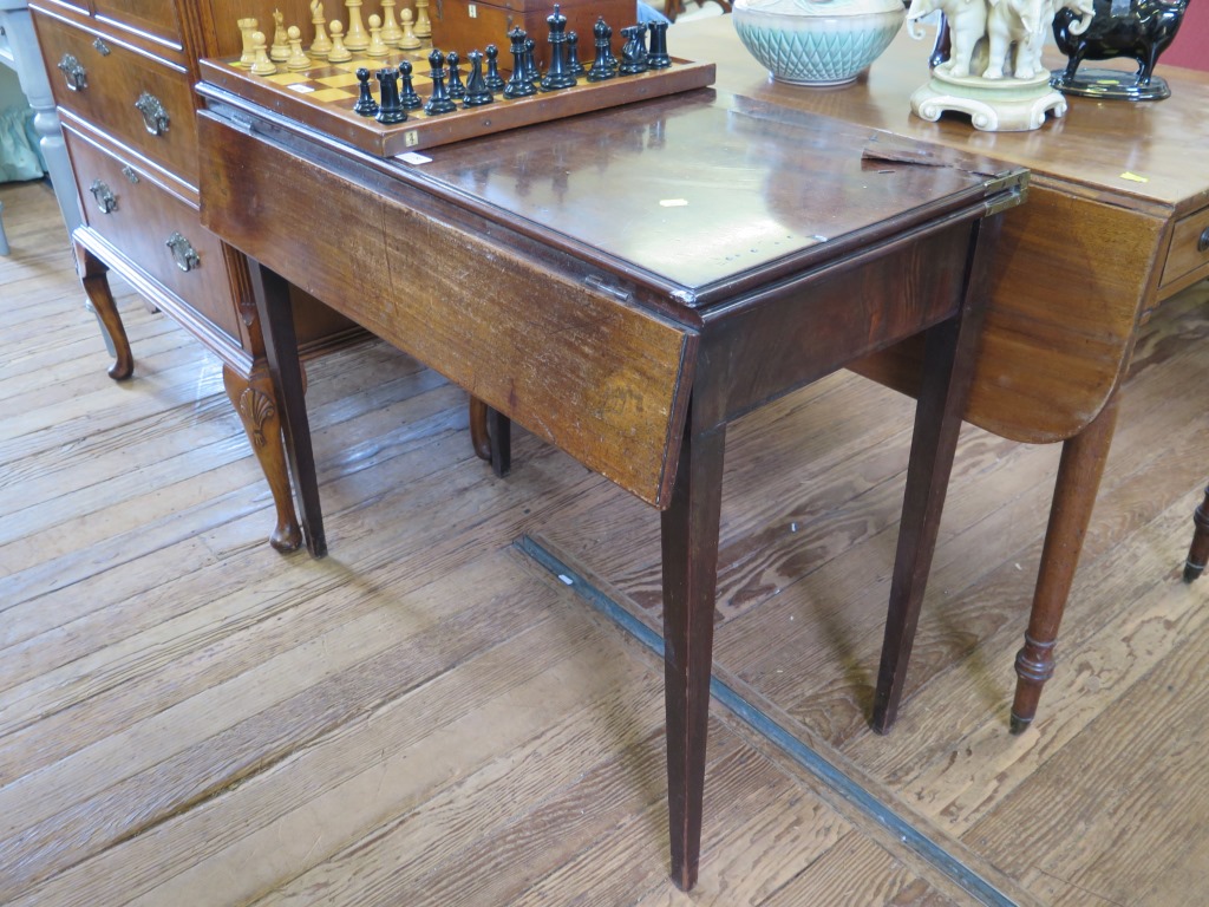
The dark wooden panel near x=471, y=324 and the ceramic pedestal stand near x=989, y=99 sit about 0.71 m from each other.
Based on the photo, the length of the chessboard border is estimated at 0.60 m.
Taking its longest dimension, the ceramic pedestal stand measures about 0.19 m.
